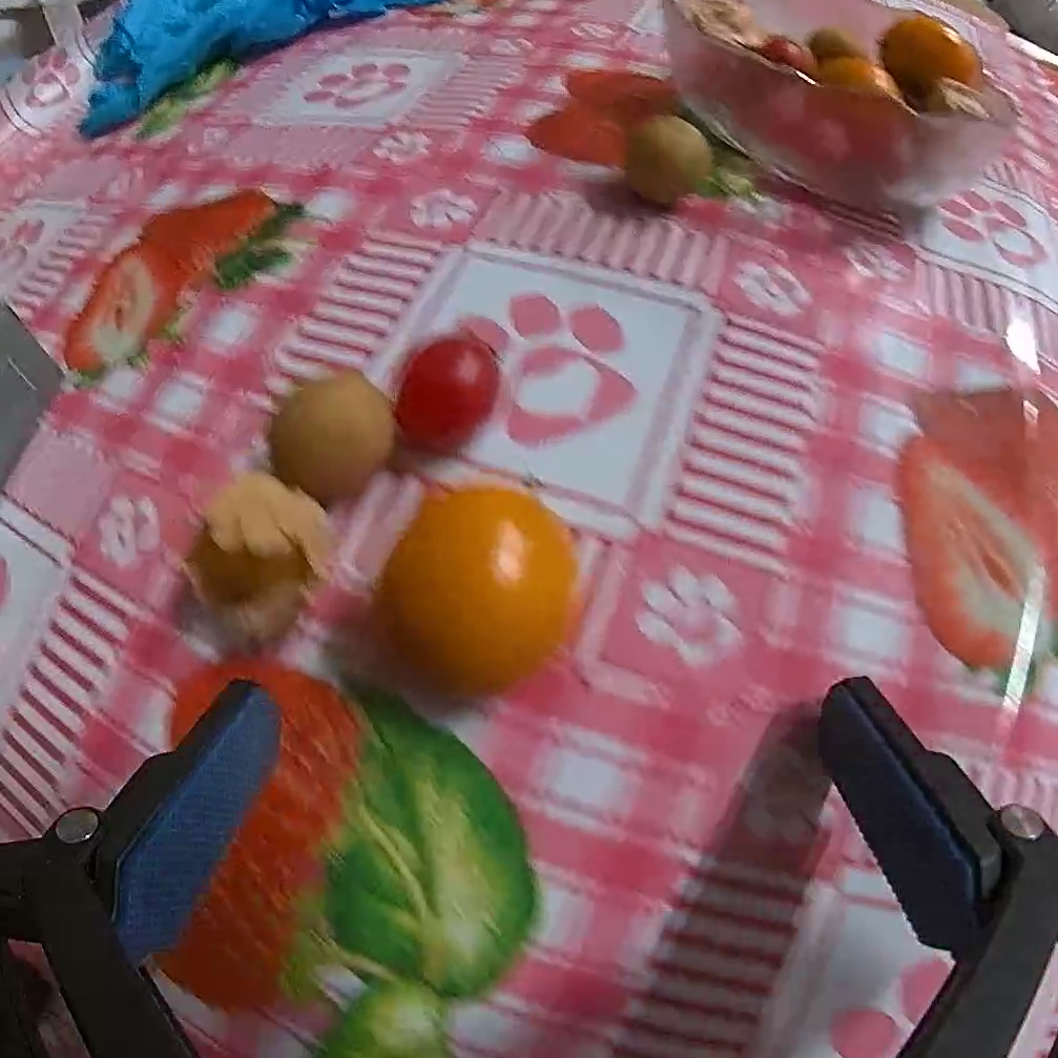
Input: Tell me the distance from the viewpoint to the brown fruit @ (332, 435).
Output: 118 mm
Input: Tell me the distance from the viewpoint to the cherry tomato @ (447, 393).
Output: 126 mm
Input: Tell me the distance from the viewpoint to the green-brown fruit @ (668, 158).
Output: 158 mm
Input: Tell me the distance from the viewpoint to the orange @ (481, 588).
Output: 95 mm
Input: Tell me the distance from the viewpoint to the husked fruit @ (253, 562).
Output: 105 mm
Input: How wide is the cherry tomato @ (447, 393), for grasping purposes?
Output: 21 mm
